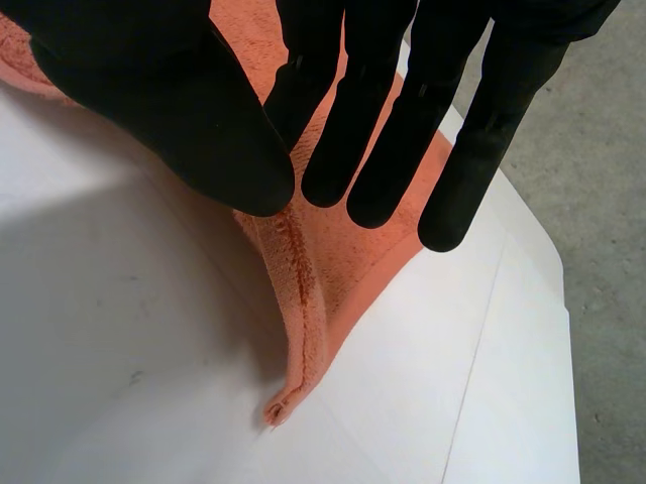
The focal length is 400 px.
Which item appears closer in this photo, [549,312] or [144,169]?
[144,169]

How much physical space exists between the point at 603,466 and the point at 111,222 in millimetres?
940

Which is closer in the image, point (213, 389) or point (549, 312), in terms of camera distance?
point (213, 389)

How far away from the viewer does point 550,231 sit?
611 mm

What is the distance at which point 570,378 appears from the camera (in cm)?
37.0

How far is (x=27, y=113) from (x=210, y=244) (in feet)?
0.267

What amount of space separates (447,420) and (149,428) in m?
0.164

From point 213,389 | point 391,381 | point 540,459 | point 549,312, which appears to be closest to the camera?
point 213,389

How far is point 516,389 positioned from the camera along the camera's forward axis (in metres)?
0.290

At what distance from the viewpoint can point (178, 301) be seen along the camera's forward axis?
0.487ft

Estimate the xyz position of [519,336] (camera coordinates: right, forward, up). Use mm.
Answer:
(171, 338, -84)

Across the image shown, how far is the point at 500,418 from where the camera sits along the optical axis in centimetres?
25.7

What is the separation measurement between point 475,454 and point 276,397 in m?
0.142

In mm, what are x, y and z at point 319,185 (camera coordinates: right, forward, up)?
(0, 135, 18)

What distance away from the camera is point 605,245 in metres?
0.583

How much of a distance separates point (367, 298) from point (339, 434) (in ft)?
0.240

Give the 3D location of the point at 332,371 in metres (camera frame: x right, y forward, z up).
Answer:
(0.006, 0.182, -0.061)

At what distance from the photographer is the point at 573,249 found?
1.989ft

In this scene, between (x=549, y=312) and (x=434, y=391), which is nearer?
(x=434, y=391)

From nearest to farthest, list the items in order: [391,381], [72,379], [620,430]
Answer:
[72,379] → [391,381] → [620,430]

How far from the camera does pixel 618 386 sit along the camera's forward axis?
65.7 centimetres

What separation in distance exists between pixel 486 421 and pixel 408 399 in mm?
74

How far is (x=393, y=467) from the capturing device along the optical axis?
0.180 metres
